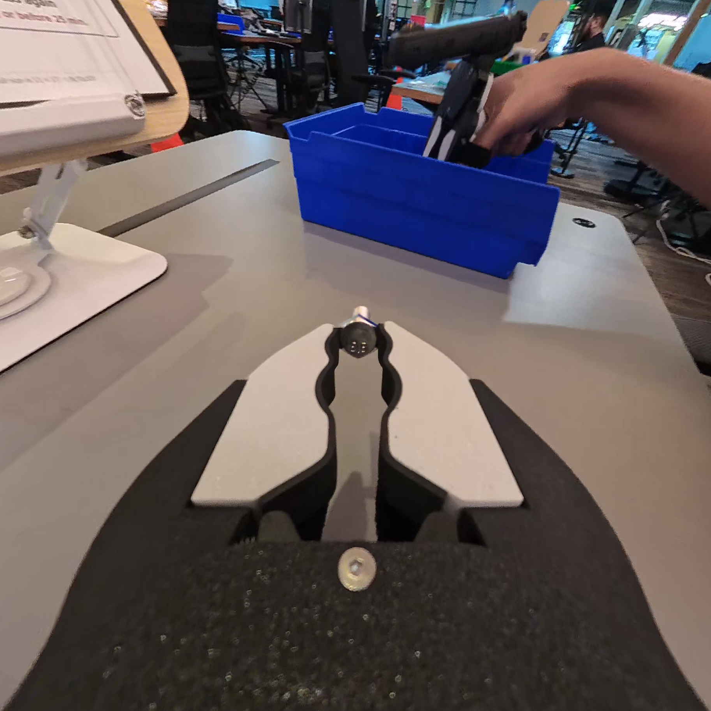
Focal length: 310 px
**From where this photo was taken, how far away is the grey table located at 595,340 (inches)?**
11.5 inches

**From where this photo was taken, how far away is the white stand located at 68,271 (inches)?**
11.2 inches

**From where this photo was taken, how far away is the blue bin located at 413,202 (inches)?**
12.9 inches

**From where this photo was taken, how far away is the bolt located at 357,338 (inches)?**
5.2 inches

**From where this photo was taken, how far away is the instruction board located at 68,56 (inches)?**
7.4 inches

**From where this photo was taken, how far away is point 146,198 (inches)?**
16.1 inches

